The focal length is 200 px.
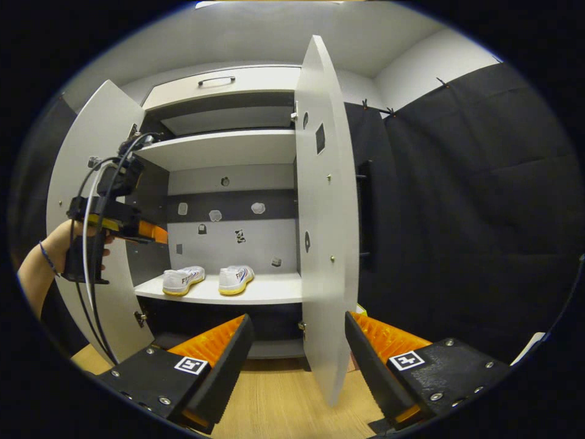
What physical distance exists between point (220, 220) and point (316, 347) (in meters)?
0.554

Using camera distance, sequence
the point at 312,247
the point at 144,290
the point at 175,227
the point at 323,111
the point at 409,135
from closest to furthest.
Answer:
1. the point at 323,111
2. the point at 312,247
3. the point at 144,290
4. the point at 175,227
5. the point at 409,135

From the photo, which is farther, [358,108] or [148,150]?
[358,108]

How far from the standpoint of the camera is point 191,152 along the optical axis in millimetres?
498

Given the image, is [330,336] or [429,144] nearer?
[330,336]

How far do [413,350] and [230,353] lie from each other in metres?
0.108

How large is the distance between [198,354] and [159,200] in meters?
0.676

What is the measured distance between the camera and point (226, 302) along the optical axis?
0.395 metres

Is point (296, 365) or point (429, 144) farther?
point (429, 144)

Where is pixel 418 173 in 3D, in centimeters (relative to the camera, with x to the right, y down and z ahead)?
(67.1, -28.3, 85.1)

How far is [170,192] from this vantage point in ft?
2.110

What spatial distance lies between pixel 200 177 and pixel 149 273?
0.432 meters

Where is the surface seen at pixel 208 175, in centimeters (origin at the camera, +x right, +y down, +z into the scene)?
(-31.6, -18.7, 66.6)

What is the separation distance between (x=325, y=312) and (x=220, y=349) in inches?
6.86

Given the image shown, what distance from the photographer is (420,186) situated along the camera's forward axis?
842 millimetres

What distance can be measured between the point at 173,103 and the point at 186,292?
60.9 centimetres

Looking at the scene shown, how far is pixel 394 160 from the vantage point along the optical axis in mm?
993

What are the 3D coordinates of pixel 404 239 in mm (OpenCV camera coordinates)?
(610, 119, 932)

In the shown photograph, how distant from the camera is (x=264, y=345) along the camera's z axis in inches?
17.53

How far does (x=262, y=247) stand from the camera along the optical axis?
676 millimetres

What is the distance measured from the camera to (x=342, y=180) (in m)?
0.171

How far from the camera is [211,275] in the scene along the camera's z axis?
0.608m

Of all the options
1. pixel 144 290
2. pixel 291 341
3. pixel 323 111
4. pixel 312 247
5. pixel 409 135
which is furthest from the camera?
pixel 409 135
